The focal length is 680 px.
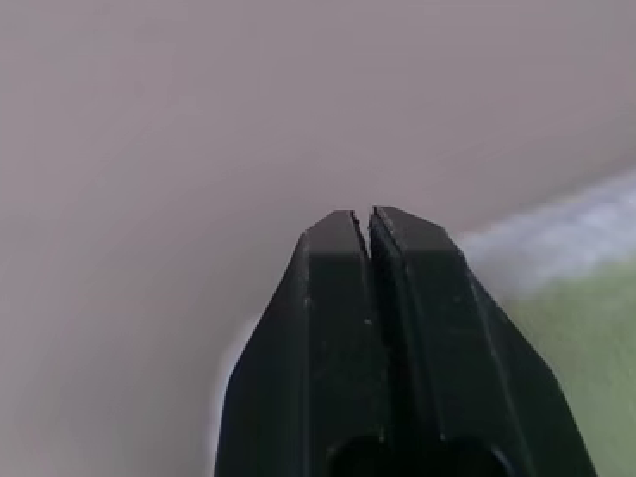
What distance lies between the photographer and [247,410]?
0.064 m

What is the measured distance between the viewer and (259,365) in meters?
0.068

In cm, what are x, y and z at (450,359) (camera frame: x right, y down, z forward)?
(1.2, 1.1, 6.5)

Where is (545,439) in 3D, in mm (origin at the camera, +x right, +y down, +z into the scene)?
(20, 18, 63)

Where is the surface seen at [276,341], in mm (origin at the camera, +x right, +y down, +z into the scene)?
(-4, 10, 70)

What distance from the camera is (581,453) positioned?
0.206 feet

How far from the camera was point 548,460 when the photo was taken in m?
0.061

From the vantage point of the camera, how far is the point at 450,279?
74 mm

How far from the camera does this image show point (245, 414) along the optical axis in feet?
0.209

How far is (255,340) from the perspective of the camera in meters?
0.072

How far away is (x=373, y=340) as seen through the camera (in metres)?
0.068

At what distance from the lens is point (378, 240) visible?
84mm
